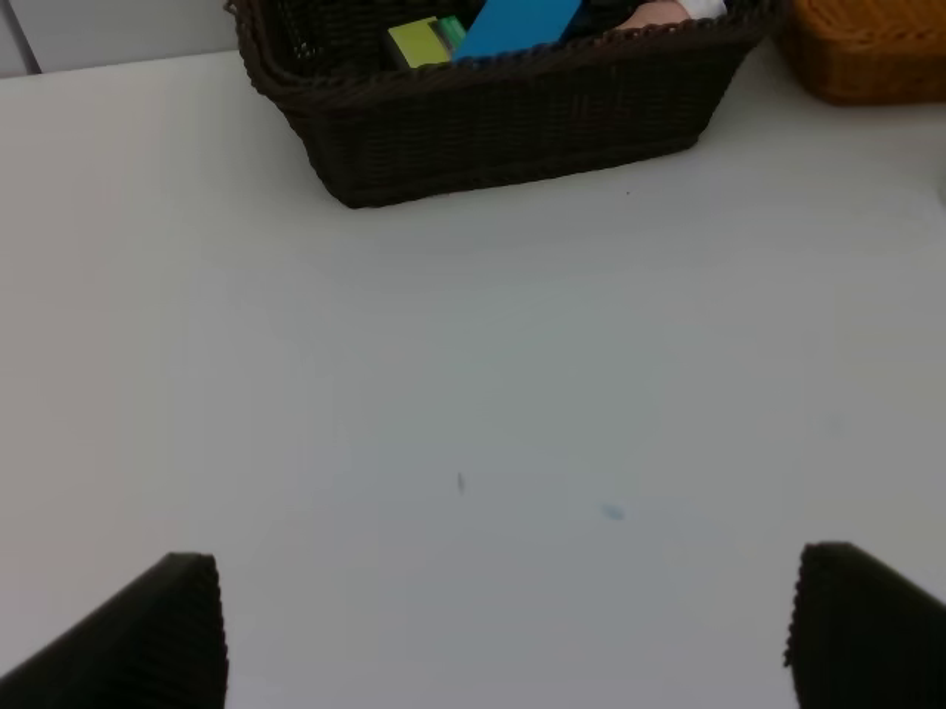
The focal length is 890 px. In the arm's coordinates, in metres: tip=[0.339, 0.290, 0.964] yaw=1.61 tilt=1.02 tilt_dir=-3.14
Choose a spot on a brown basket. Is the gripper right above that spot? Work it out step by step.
Brown basket: at (596, 102)
Spot straight below the gripper: below the image
Gap right in the image ≈ 0.075 m
Gap up in the image ≈ 0.351 m
Image right, in the arm's axes = (cos(yaw), sin(yaw)) = (cos(1.61), sin(1.61)) = (-0.039, 0.999)
Image up, in the arm's axes = (-sin(yaw), cos(yaw)) = (-0.999, -0.039)
Move = gap right * image right + gap up * image up = 0.075 * (-0.039, 0.999) + 0.351 * (-0.999, -0.039) = (-0.354, 0.061) m
Goal = tip + move = (0.339, 0.290) + (-0.354, 0.061) = (-0.015, 0.351) m
Length of the move = sqrt((-0.354)^2 + 0.061^2) = 0.359 m
Lined up (within 0.02 m)? 0.359 >= 0.02, so no
